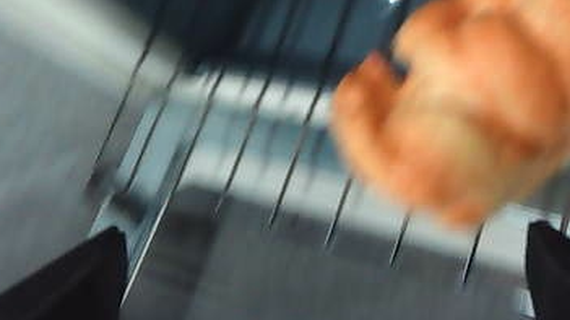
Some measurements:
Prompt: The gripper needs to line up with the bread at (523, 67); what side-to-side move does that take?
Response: 0.048 metres to the right

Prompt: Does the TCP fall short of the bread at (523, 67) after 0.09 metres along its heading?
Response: No

